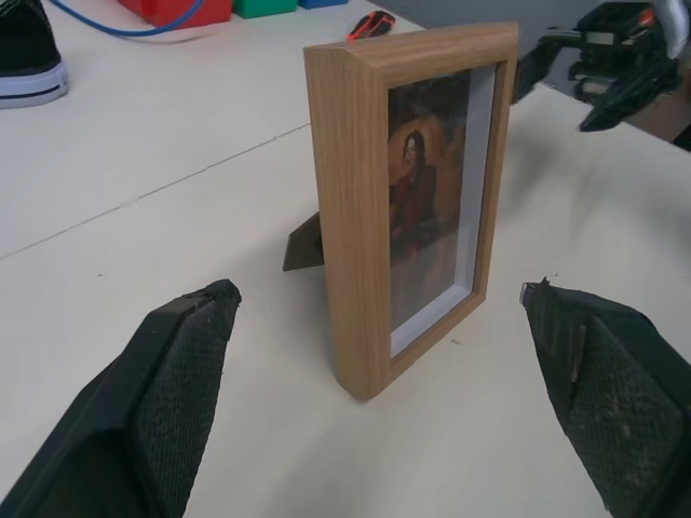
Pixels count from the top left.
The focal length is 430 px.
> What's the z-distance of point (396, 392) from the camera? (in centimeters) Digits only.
24.0
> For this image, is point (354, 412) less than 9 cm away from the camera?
No
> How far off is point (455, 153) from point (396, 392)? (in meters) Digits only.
0.136
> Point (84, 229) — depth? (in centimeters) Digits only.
29.3
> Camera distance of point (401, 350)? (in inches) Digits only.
9.4
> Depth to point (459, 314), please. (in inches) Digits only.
10.9
